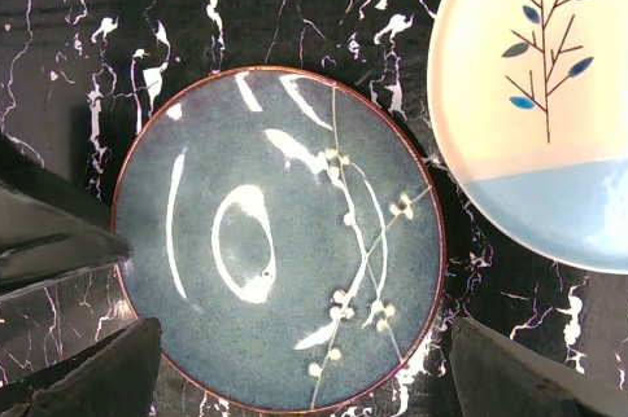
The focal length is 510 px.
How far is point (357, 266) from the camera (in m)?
0.309
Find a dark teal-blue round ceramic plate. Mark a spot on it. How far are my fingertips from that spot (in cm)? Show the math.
Where the fingertips would meet: at (302, 328), depth ≈ 14.9 cm
Dark teal-blue round ceramic plate: at (279, 216), depth ≈ 31.9 cm
Forward = object depth − fingertip depth = 31.9 − 14.9 = 17.0 cm
Right of the fingertips ≈ -1.6 cm
Down from the fingertips ≈ -4.8 cm
Total distance = √(forward² + right² + down²) = √(17.0² + (-1.6)² + (-4.8)²) = 17.7 cm
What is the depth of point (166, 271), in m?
0.342
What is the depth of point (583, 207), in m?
0.268
